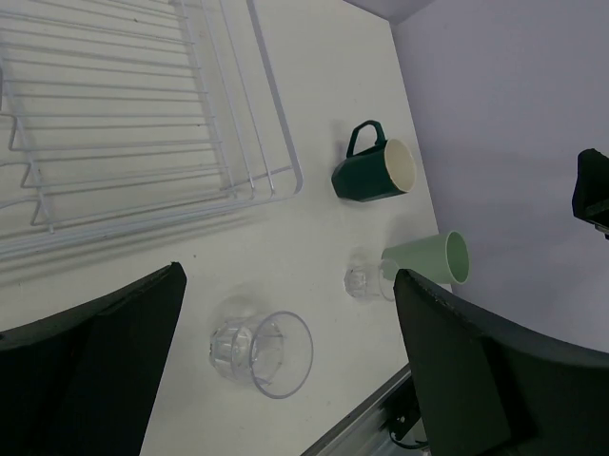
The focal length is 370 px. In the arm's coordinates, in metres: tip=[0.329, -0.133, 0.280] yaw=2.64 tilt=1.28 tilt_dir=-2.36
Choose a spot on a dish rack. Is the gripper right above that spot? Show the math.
Dish rack: pixel (143, 118)
Spot straight below the gripper: (93, 307)
Error right in the picture ≈ 0.014 m
Error up in the picture ≈ 0.199 m
Picture right, in the arm's axes = (cos(yaw), sin(yaw)) = (cos(2.64), sin(2.64)) = (-0.877, 0.481)
Picture up, in the arm's axes = (-sin(yaw), cos(yaw)) = (-0.481, -0.877)
Move = error right × picture right + error up × picture up = 0.014 × (-0.877, 0.481) + 0.199 × (-0.481, -0.877) = (-0.108, -0.168) m
Target = tip + move = (0.329, -0.133) + (-0.108, -0.168) = (0.221, -0.301) m
Length of the move = √((-0.108)² + (-0.168)²) = 0.200 m
Lined up (within 0.02 m)? 0.200 ≥ 0.02, so no
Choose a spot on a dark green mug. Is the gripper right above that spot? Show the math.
Dark green mug: pixel (382, 171)
Spot straight below the gripper: (93, 307)
Error right in the picture ≈ 0.312 m
Error up in the picture ≈ 0.205 m
Picture right, in the arm's axes = (cos(yaw), sin(yaw)) = (cos(2.64), sin(2.64)) = (-0.877, 0.481)
Picture up, in the arm's axes = (-sin(yaw), cos(yaw)) = (-0.481, -0.877)
Move = error right × picture right + error up × picture up = 0.312 × (-0.877, 0.481) + 0.205 × (-0.481, -0.877) = (-0.372, -0.030) m
Target = tip + move = (0.329, -0.133) + (-0.372, -0.030) = (-0.043, -0.163) m
Length of the move = √((-0.372)² + (-0.030)²) = 0.373 m
Lined up (within 0.02 m)? 0.373 ≥ 0.02, so no
